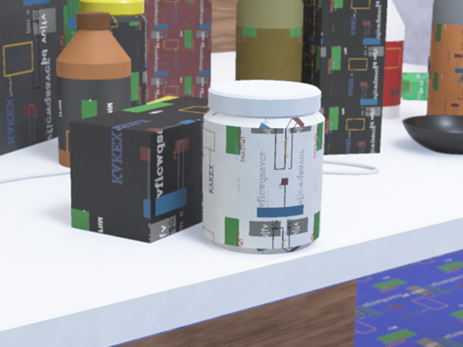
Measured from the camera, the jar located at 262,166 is 67.1 centimeters away.
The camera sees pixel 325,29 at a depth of 97.4 centimeters.
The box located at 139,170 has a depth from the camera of 70.2 centimeters.
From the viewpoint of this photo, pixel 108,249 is 69.5 centimeters away.
